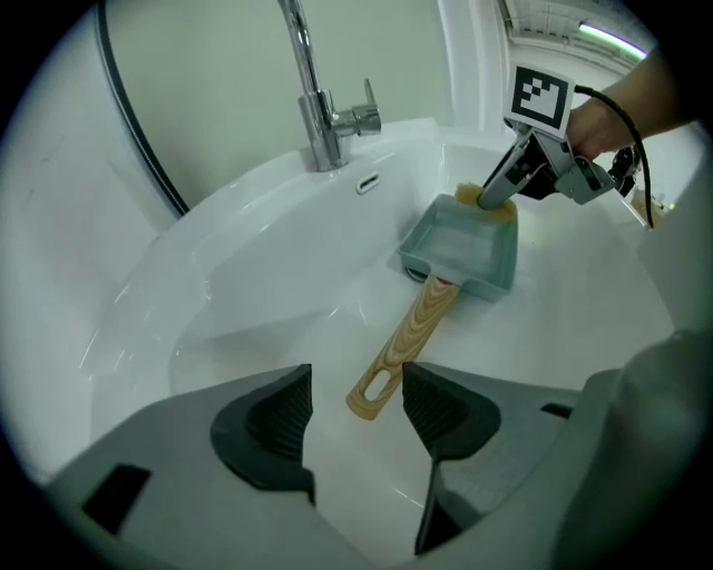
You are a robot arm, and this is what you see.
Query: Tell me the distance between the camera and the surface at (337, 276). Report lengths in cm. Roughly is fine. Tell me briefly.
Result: Close to 22 centimeters.
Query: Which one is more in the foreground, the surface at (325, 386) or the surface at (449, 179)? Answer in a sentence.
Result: The surface at (325, 386) is nearer.
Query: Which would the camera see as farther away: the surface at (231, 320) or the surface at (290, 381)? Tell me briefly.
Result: Looks like the surface at (231, 320).
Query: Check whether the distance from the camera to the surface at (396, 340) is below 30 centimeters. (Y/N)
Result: Y
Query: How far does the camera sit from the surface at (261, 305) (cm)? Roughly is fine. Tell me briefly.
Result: Looks like 16 centimeters.
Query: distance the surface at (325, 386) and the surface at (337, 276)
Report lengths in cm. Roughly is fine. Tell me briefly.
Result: Somewhere around 14 centimeters.
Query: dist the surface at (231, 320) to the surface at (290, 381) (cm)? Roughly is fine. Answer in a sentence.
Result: The distance is about 12 centimeters.
